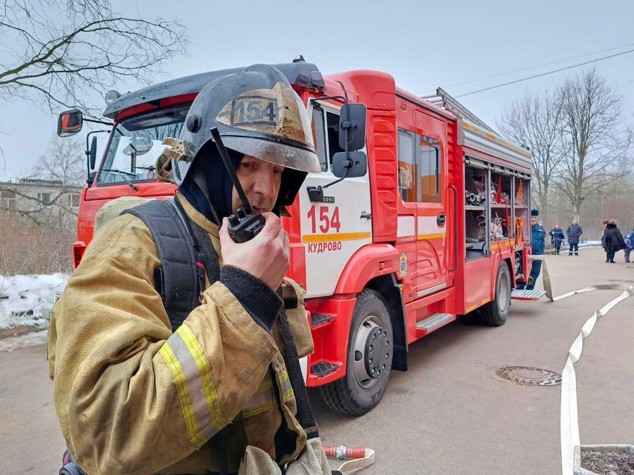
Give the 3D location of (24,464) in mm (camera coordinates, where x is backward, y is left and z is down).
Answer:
(-3238, 2086, 1623)

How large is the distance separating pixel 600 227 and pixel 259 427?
46.5m

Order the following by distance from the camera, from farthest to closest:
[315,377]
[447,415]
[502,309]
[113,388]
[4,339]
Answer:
1. [502,309]
2. [4,339]
3. [447,415]
4. [315,377]
5. [113,388]

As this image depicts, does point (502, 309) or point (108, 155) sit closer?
point (108, 155)

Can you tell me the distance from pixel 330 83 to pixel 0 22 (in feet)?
21.9

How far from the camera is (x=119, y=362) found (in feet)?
2.81

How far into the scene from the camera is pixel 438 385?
4.83m

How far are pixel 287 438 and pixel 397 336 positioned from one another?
337cm

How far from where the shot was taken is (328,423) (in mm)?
4016

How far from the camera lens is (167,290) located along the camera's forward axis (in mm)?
1075

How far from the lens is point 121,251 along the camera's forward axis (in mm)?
1013

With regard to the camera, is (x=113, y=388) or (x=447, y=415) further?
(x=447, y=415)

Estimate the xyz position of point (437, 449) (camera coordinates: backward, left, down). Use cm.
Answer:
(-348, -92, 163)

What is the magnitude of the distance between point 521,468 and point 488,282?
161 inches

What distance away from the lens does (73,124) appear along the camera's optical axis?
4.39 m

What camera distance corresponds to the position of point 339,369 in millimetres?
3643

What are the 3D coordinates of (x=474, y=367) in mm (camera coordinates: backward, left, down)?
(-5426, -1885, 1560)

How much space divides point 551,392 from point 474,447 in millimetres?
1604

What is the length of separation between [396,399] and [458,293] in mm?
2072

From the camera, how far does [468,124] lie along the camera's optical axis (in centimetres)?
630

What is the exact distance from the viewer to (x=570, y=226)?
2261 cm

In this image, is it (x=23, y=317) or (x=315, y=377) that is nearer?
(x=315, y=377)

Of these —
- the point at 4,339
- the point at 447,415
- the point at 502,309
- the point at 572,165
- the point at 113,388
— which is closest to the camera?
the point at 113,388
